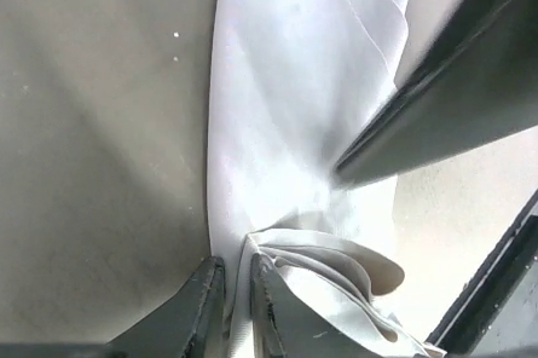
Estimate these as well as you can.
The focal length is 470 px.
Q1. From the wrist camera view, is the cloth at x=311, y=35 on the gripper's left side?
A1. no

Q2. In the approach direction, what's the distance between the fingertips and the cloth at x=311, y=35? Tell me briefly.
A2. Approximately 61 mm.

